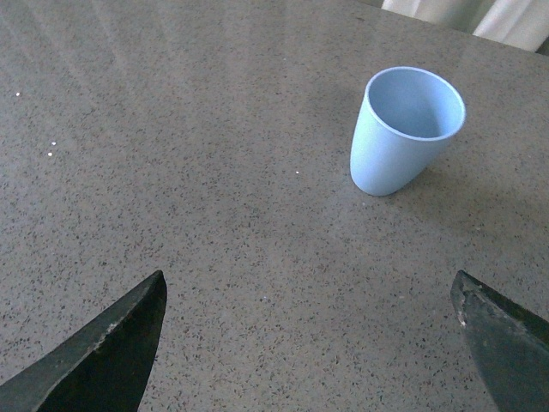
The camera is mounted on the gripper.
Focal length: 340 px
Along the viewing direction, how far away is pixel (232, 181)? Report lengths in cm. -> Approx. 34.4 cm.
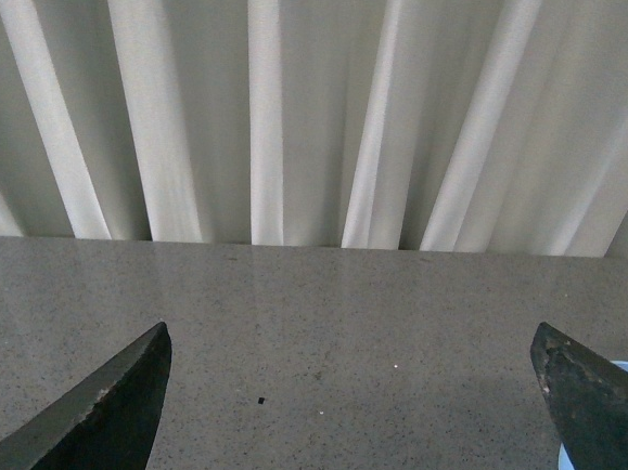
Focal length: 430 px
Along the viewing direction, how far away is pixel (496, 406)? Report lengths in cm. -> Approx. 41.2 cm.
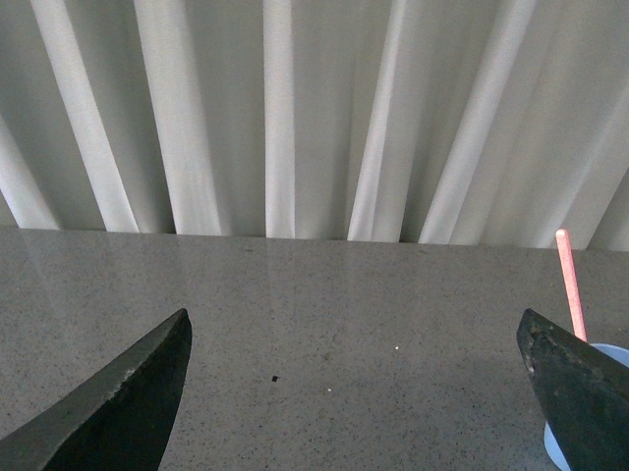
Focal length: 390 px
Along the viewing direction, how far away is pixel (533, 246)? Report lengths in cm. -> Approx. 65.6 cm.
